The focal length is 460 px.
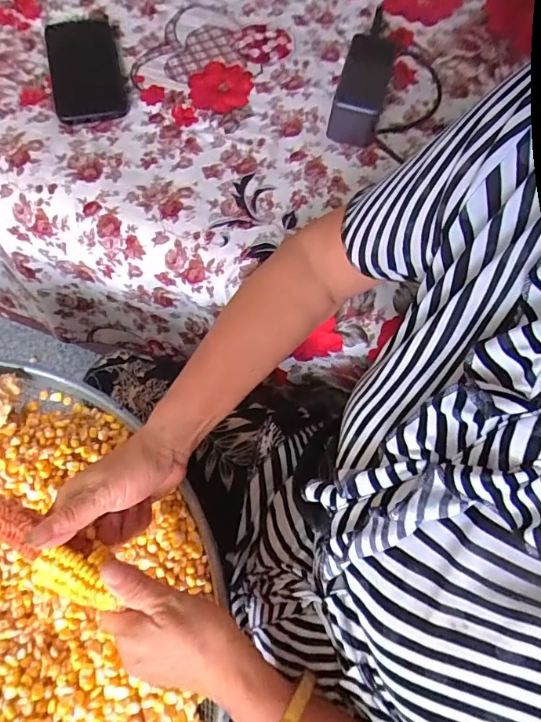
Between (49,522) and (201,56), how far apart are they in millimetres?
540

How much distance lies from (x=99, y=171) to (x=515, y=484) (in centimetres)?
47.1

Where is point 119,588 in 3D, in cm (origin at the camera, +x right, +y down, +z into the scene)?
(-10.0, 15.0, 30.1)

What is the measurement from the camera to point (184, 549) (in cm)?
39.5

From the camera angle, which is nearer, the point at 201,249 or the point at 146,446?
the point at 146,446

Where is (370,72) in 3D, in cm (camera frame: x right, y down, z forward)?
(11.2, -32.4, 51.2)

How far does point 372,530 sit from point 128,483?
176mm

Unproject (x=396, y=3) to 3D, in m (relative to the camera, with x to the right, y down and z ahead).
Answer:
(0.173, -0.491, 0.626)

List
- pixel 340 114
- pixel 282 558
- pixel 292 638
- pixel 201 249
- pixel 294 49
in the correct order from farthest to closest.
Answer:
pixel 294 49 → pixel 340 114 → pixel 201 249 → pixel 282 558 → pixel 292 638

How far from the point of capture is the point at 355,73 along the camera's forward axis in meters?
0.501

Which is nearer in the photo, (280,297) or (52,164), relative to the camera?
(280,297)

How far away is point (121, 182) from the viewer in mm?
474

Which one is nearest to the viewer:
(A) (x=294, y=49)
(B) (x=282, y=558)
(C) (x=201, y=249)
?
(B) (x=282, y=558)

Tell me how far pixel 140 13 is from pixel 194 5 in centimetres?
7.0

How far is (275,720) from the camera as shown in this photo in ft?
0.873

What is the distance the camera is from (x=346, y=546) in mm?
262

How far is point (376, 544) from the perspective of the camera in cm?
25.1

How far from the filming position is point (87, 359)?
902 millimetres

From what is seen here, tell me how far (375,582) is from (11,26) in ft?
2.261

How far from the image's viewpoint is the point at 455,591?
21.9cm

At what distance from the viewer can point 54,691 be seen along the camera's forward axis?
14.20 inches

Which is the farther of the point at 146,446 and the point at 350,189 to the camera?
the point at 350,189

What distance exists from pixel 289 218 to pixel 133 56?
295 millimetres
